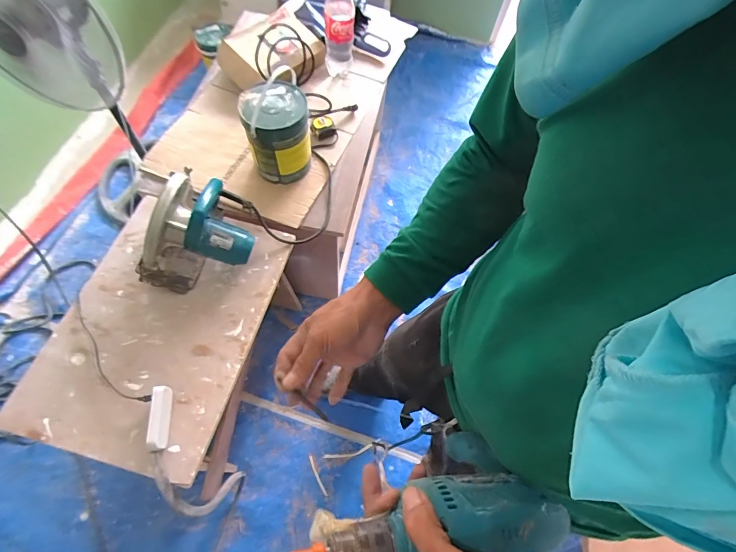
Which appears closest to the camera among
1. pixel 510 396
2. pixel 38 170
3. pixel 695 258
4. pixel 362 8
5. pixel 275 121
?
pixel 695 258

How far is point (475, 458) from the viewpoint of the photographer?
0.440 meters

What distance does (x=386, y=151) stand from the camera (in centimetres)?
188.3

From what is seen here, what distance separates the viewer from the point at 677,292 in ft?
0.582

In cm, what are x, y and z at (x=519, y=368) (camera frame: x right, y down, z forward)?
(11.2, 6.8, 28.5)

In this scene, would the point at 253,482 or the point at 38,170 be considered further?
the point at 38,170

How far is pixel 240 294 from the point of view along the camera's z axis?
3.092 feet

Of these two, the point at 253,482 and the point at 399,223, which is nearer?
the point at 253,482

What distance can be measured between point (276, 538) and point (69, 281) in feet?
3.893

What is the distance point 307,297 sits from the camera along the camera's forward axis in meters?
1.493

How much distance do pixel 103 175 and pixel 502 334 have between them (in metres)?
1.903

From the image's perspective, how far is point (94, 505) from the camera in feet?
3.851

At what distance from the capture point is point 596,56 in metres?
0.155

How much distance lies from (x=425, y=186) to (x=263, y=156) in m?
0.954

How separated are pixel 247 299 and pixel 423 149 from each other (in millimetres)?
1340

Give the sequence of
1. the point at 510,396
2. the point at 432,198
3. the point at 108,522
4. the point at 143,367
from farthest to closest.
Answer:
1. the point at 108,522
2. the point at 143,367
3. the point at 432,198
4. the point at 510,396

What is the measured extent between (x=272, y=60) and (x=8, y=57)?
2.253ft

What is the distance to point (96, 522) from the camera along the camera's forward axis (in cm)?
115.9

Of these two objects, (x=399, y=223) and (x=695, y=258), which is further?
(x=399, y=223)

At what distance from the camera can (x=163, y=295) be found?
3.020 feet

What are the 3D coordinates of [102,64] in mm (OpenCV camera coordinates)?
(-784, -624, 1142)

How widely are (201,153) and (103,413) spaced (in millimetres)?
730

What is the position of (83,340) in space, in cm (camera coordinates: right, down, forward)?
(-63.2, 14.2, 86.0)
